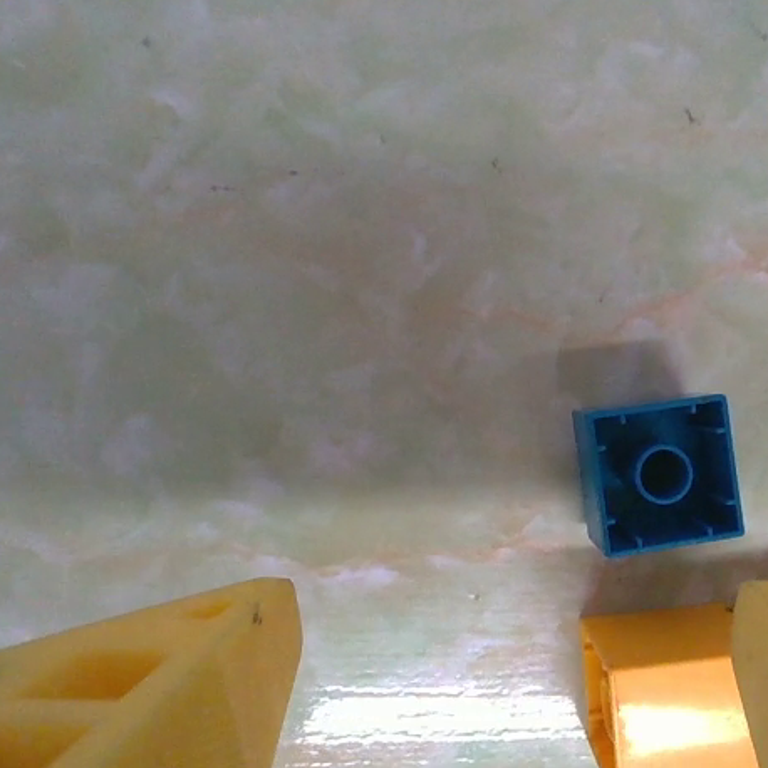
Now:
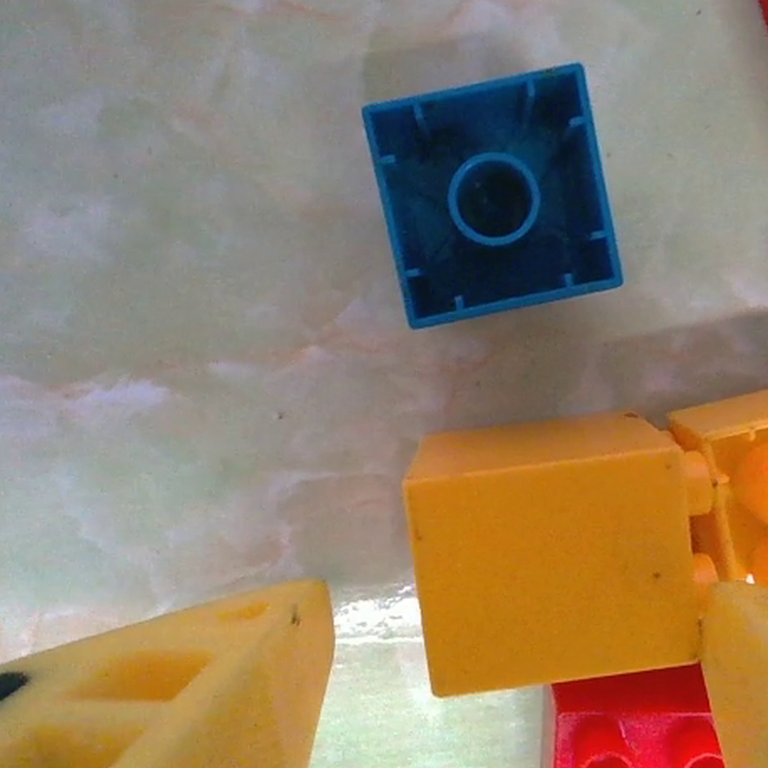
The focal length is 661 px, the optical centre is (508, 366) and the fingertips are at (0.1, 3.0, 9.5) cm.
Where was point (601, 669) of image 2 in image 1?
out of view
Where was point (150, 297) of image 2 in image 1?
[392, 507]
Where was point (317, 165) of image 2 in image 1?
[520, 422]
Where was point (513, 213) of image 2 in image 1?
[674, 483]
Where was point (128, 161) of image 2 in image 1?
[389, 411]
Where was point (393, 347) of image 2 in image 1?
[562, 551]
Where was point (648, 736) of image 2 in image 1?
out of view
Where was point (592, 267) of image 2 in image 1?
[724, 523]
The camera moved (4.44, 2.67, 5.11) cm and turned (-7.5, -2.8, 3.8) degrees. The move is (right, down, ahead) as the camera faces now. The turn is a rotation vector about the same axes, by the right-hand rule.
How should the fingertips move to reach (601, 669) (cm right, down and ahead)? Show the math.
In image 1: out of view, so can't triangulate
Depth by eye ≈ 9.2 cm
Right of the camera = (x − centre x) × depth / focal length = (601 − 508) × 9.2 / 661 = 1.3 cm
Down from the camera = (y − centre y) × depth / focal length = (669 − 366) × 9.2 / 661 = 4.2 cm
Offset = (right, down, depth) − fingertips = (1.3, 4.2, 9.2) − (0.1, 3.0, 9.5) = (1.2, 1.2, -0.3) cm
Between the fingers? yes
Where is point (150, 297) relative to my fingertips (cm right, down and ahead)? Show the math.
In image 1: (392, 507)
Lens distortion: small
Corrected for the turn = (392, 507) rotated by (7.5, 2.8, -3.8) degrees = (433, 424)
Parallax in x = 433 − 150 = 283 px
Pixels from centre = 433 − 508 = -75 px
Depth = (focal length × move right − pixels from centre × move ahead) / parallax = (661 × 4.44 − (-75) × 5.11) / 283 = (2934.84 − (-383.25)) / 283 = 3318.09 / 283 = 11.7 cm
Right of the camera = (x − centre x) × depth / focal length = (150 − 508) × 11.7 / 661 = -6.3 cm
Down from the camera = (y − centre y) × depth / focal length = (297 − 366) × 11.7 / 661 = -1.2 cm
Offset = (right, down, depth) − fingertips = (-6.3, -1.2, 11.7) − (0.1, 3.0, 9.5) = (-6.4, -4.2, 2.2) cm
Between the fingers? no
